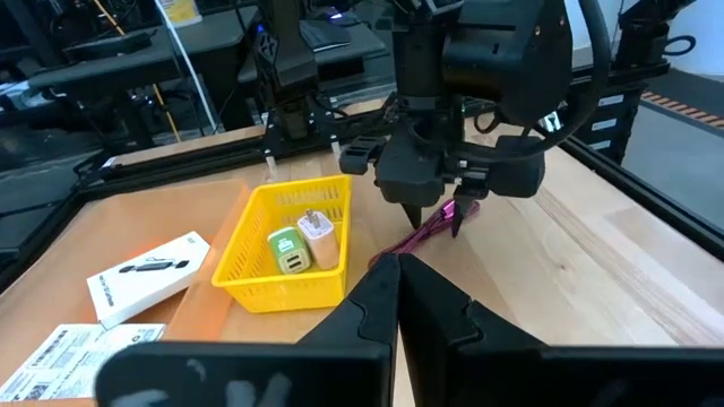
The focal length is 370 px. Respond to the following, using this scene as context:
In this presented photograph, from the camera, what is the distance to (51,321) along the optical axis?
34.9cm

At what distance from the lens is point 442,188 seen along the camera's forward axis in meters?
0.277

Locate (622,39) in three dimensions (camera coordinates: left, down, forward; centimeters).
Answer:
(-43.8, -28.7, 61.7)

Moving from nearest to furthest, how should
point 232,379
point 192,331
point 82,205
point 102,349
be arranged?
point 232,379
point 192,331
point 102,349
point 82,205

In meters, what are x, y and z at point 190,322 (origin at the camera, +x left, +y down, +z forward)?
(0.134, 0.089, 0.280)

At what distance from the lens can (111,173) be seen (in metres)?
0.616

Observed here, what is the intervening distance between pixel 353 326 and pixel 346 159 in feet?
0.997

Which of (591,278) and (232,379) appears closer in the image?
(232,379)

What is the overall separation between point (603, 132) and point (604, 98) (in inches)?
2.58

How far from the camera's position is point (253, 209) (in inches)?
15.60

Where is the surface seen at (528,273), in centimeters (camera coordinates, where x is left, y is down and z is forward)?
(-14.6, 5.9, 32.7)

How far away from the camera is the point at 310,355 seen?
35mm

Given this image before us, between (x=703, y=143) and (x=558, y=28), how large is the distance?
7.405 ft

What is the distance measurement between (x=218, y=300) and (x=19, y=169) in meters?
3.649

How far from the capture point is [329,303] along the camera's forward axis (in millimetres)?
325

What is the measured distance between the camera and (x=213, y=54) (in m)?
0.823

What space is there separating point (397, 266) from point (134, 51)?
102.3 centimetres

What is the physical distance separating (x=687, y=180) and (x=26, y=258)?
7.147ft

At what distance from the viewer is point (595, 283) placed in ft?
1.007

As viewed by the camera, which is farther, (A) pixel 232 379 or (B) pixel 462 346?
(B) pixel 462 346

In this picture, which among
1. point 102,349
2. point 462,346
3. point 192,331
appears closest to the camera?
point 462,346

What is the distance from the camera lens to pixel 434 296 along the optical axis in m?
0.077

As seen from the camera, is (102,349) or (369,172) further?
(369,172)
